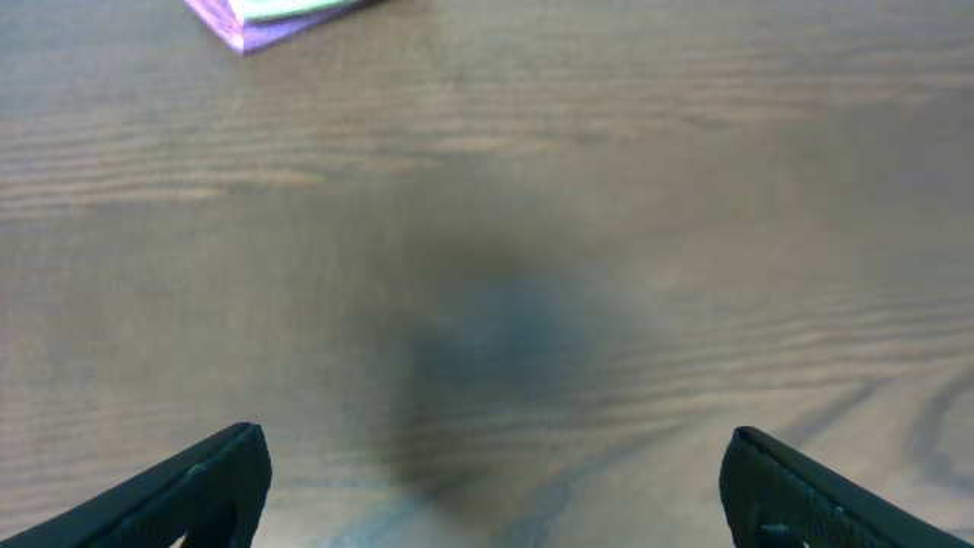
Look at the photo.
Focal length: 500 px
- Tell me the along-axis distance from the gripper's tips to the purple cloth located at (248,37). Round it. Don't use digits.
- Thirty centimetres.
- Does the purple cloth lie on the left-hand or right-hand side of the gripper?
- Left.
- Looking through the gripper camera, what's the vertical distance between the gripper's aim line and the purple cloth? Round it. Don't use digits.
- Seven centimetres up.
